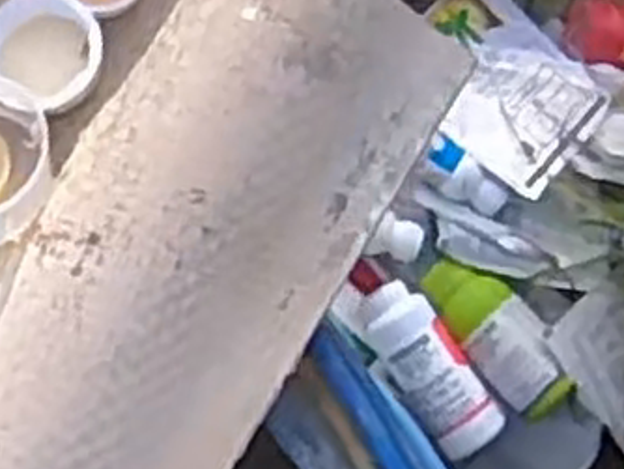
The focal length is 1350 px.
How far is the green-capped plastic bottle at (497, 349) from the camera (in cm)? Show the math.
Opposite edges: (441, 260), (553, 409)
Physical span ≈ 16.6 cm
Apparent span = √((553 − 441)² + (409 − 260)²) = 186 px
Depth = focal length × physical span ÷ apparent span = 1350 × 16.6 ÷ 186 = 120.5 cm
